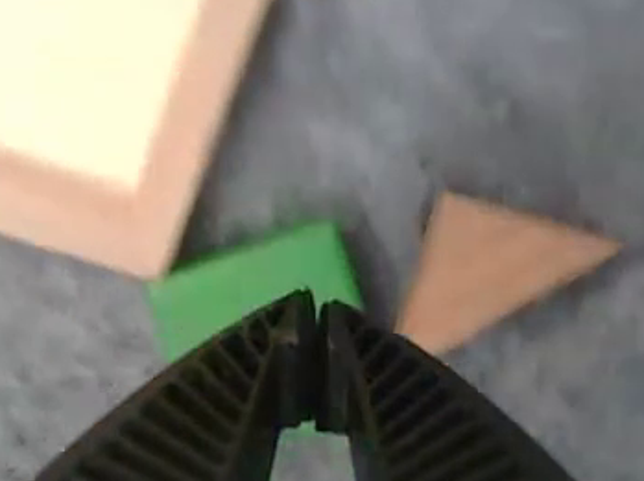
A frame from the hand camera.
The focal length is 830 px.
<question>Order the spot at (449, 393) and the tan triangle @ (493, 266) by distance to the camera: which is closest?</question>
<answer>The spot at (449, 393)</answer>
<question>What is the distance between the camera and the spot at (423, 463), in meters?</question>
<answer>0.094 m</answer>
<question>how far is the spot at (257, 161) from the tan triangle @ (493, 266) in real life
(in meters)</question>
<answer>0.046 m</answer>
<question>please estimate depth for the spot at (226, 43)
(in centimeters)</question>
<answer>13.2 cm</answer>
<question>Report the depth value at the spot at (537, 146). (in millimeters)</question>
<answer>149 mm</answer>
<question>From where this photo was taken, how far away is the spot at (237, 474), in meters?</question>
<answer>0.097 m</answer>
